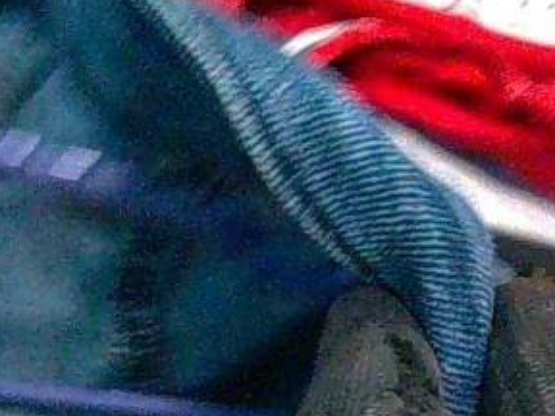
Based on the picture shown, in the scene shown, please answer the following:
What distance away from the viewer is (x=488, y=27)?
1.345ft

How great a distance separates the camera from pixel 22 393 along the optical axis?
151 millimetres

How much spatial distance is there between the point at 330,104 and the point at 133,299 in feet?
0.223

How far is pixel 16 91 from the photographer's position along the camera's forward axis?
14.1cm

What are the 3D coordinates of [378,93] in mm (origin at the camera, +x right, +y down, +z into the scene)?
(47, -55, 371)

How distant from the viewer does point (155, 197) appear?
0.398 feet

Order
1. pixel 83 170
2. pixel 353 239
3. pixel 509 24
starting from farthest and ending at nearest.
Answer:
pixel 509 24 → pixel 83 170 → pixel 353 239

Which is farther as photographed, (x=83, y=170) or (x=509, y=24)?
(x=509, y=24)

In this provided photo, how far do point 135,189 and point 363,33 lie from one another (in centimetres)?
26.5

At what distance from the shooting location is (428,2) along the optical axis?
428 mm

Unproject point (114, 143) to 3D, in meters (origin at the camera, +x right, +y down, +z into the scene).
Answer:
(-0.025, -0.010, 0.127)

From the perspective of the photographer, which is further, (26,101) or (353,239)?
(26,101)

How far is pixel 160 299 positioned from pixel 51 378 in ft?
0.098

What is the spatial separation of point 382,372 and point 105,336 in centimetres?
9.0

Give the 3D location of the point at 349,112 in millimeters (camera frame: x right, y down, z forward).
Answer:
(8, -11, 89)

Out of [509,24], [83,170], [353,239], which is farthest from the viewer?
[509,24]

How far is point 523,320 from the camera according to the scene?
0.074m

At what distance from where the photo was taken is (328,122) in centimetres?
8.9

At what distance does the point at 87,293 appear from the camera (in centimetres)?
14.7

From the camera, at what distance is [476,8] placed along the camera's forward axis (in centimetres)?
42.7

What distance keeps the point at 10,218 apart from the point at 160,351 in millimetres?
36

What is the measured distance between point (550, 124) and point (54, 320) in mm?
228
